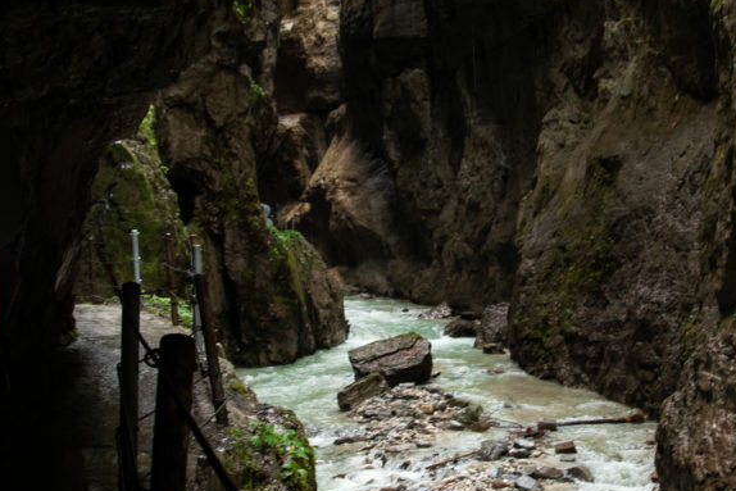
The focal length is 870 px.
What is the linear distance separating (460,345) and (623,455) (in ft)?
34.8

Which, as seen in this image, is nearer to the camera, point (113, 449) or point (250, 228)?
point (113, 449)

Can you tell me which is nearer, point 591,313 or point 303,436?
point 303,436

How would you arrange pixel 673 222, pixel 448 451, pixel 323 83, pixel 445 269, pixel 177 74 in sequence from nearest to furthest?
pixel 177 74 < pixel 448 451 < pixel 673 222 < pixel 445 269 < pixel 323 83

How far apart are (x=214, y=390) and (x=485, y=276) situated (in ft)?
67.0

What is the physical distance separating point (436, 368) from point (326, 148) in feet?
79.7

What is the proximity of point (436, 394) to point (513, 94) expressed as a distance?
43.0 feet

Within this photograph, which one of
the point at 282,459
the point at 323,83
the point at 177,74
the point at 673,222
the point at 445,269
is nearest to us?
the point at 282,459

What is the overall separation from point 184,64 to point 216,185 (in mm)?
13309

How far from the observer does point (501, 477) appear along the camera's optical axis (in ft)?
33.1

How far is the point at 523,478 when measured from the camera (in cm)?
995

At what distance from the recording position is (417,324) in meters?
25.6

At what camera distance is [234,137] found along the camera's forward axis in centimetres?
2039

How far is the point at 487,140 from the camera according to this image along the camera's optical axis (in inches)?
1056

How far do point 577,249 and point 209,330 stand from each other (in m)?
9.99

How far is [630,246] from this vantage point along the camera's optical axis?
47.5 ft

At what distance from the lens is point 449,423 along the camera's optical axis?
12966mm

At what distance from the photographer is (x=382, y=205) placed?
3448 centimetres

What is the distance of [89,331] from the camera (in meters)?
11.8

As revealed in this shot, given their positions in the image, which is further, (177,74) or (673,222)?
(673,222)

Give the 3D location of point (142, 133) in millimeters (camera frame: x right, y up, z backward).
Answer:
(-4343, 2165, -17341)

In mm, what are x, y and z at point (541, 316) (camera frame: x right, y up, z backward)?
(3310, -1344, -16353)

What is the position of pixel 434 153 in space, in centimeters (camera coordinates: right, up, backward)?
(237, 329, -3100)
